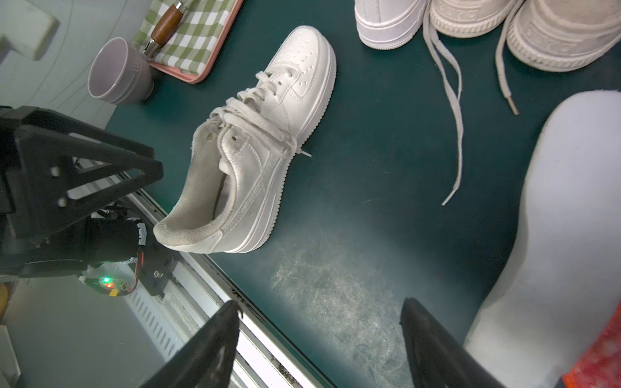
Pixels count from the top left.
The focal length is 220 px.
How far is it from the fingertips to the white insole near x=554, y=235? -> About 198 millimeters
